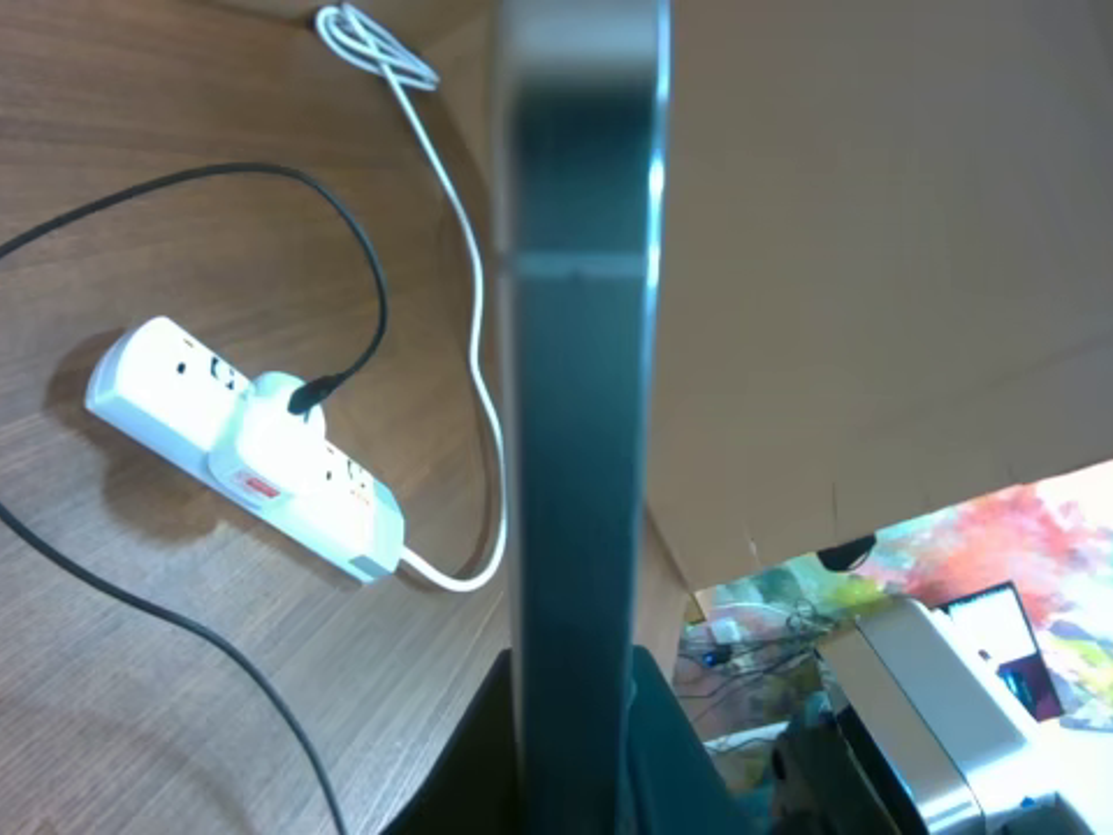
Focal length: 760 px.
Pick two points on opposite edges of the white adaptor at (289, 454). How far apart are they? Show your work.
Actual span ≈ 20.5 cm
Opposite edges: (115, 345), (404, 527)
Span in pixels = √((404 − 115)² + (527 − 345)²) = 342 px
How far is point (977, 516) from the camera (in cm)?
236.3
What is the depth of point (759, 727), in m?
2.701
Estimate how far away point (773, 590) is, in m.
2.546
